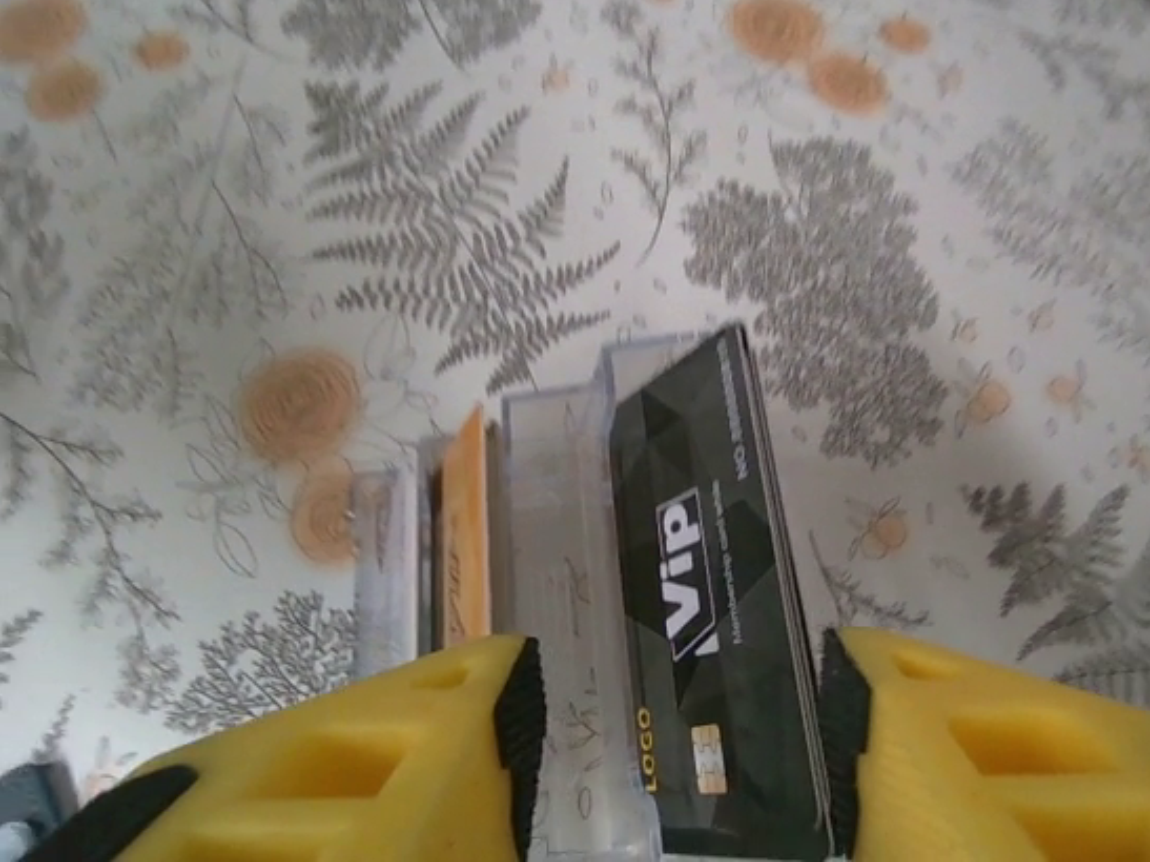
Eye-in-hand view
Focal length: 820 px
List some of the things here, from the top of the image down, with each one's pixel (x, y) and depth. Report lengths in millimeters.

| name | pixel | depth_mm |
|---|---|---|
| orange card | [465, 535] | 185 |
| black card | [720, 657] | 145 |

